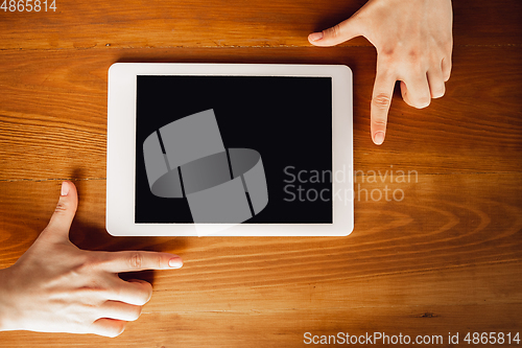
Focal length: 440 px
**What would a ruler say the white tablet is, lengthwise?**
23.8 centimeters.

